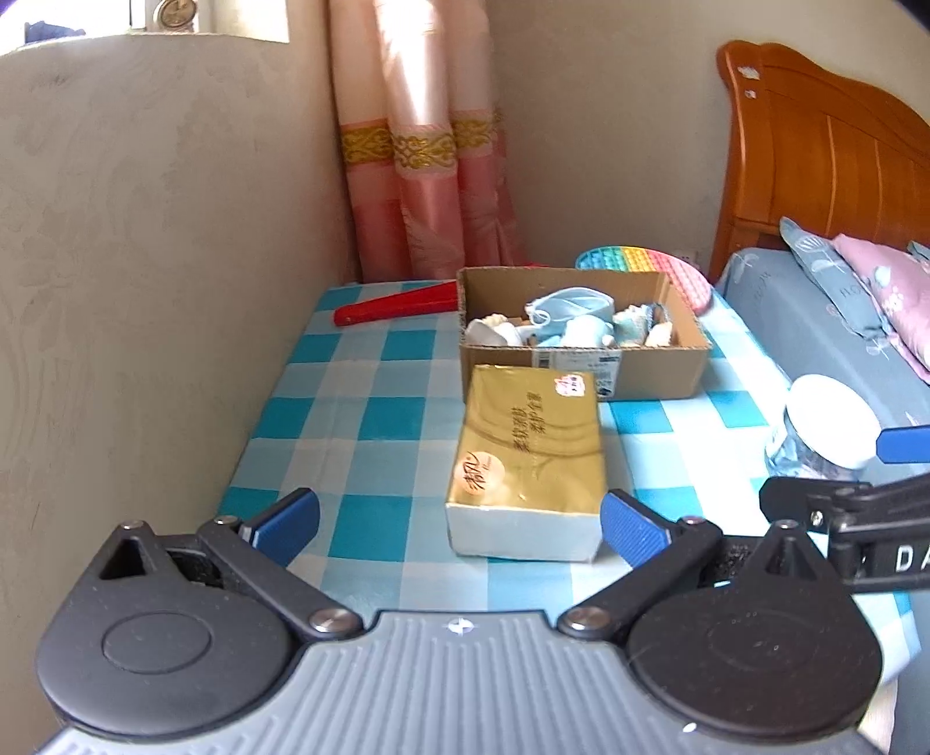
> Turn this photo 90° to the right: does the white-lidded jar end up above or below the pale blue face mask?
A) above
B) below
B
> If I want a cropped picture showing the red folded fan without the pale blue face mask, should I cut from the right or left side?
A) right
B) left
A
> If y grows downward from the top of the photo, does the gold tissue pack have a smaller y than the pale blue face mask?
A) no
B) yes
A
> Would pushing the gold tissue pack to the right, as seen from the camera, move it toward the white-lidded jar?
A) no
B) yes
B
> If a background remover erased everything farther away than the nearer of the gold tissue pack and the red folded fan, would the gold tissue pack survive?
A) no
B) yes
B
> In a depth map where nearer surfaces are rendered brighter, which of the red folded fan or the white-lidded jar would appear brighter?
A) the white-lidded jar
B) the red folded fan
A
